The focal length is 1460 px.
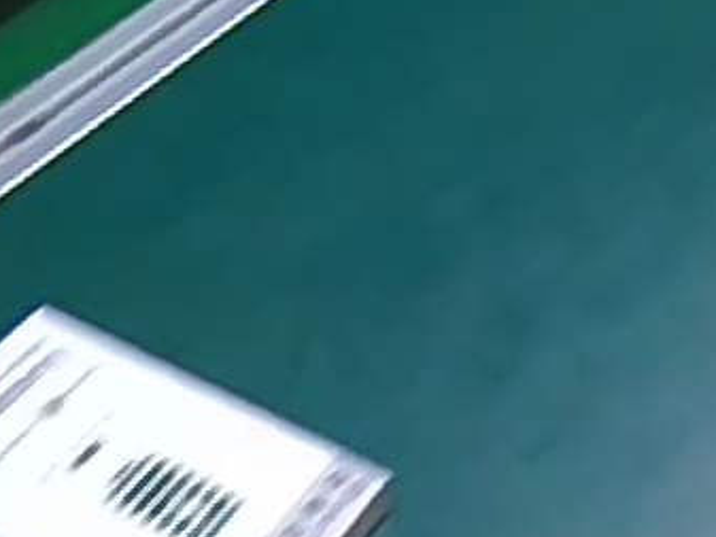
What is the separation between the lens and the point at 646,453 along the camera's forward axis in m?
0.44

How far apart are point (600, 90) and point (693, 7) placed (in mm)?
65

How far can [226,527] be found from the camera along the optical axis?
400 mm

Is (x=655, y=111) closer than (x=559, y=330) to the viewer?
No

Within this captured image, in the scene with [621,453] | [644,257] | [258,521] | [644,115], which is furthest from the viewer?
[644,115]

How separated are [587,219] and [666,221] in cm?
2.7

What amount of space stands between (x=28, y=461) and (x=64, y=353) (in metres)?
0.04

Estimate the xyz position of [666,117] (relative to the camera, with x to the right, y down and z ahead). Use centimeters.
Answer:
(11.6, -5.7, 55.9)

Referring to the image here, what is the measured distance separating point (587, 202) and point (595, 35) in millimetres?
97

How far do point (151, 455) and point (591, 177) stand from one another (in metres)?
0.21

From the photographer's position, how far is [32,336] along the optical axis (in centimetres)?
45.4

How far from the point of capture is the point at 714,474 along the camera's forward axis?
434 millimetres

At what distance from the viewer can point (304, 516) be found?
1.320 feet

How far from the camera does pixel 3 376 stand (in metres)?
0.44

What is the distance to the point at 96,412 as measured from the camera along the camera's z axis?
433 millimetres

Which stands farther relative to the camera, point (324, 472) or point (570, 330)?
point (570, 330)

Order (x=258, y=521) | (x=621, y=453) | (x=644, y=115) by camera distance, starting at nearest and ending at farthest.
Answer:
(x=258, y=521) → (x=621, y=453) → (x=644, y=115)

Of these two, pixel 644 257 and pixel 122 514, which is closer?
pixel 122 514

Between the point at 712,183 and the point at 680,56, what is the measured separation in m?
0.07

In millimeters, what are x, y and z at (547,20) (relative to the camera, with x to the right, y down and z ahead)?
(77, -101, 600)

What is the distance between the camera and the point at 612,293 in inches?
19.54

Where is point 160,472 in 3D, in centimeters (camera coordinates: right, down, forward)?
(-5.6, 5.8, 41.5)

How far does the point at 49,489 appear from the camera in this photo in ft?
1.35
